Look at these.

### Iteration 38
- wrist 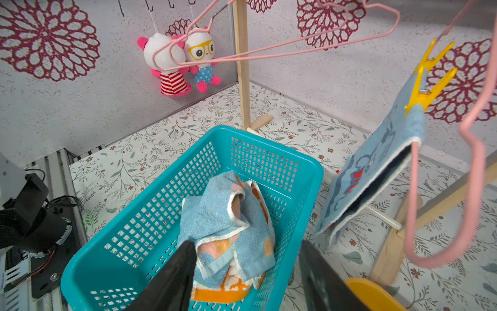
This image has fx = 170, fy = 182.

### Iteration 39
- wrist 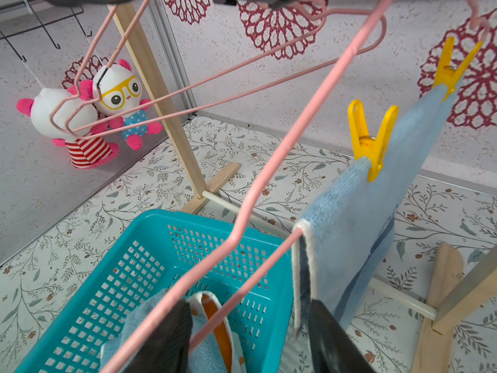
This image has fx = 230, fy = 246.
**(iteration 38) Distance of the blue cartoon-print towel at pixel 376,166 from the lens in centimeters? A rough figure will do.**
about 19 centimeters

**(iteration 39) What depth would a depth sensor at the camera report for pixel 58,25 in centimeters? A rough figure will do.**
about 50 centimeters

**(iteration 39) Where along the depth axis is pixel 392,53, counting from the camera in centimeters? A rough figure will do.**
about 42 centimeters

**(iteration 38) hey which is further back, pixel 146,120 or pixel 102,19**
pixel 146,120

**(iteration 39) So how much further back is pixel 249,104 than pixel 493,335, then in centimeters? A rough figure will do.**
about 41 centimeters

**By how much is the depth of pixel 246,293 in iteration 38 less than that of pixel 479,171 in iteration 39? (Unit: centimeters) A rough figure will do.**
16 centimeters

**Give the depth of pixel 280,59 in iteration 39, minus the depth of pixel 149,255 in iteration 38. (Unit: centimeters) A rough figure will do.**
22 centimeters

